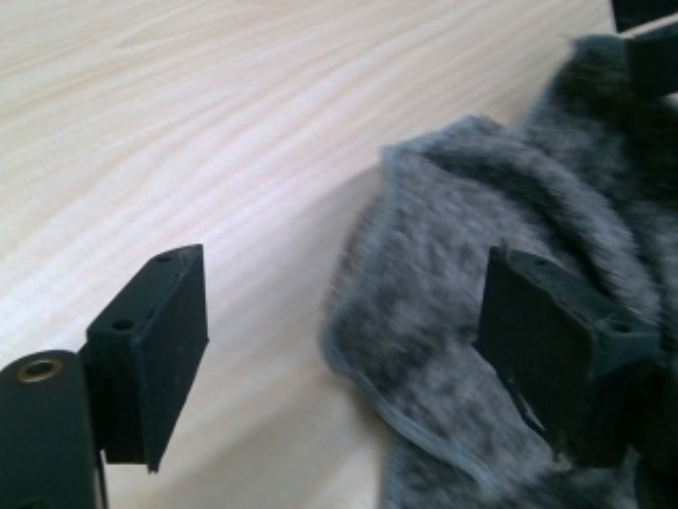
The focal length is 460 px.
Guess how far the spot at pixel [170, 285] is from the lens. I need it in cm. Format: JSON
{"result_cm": 8}
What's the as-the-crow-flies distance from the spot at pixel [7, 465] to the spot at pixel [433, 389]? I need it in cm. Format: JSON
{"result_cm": 13}
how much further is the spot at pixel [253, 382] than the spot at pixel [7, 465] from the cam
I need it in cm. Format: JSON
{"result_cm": 11}
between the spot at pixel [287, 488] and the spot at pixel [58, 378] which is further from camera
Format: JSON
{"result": "spot at pixel [287, 488]"}
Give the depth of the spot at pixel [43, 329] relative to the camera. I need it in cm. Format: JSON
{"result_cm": 15}
